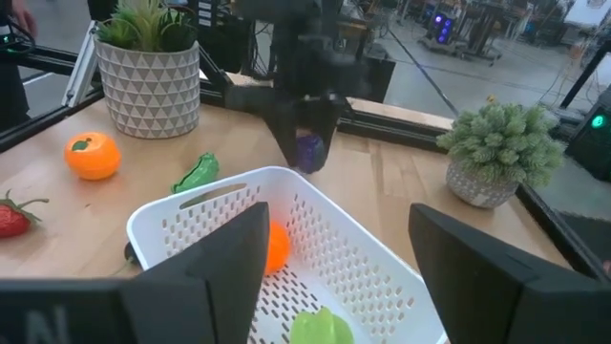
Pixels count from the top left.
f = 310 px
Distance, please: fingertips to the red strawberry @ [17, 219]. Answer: ~31.6cm
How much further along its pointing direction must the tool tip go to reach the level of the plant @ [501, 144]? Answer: ~28.4cm
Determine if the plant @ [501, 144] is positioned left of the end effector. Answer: No
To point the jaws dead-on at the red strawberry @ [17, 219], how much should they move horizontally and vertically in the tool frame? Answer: Left: 26.8cm, down: 8.2cm
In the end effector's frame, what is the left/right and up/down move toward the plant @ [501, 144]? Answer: Right: 24.2cm, down: 5.3cm
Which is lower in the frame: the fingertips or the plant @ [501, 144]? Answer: The fingertips
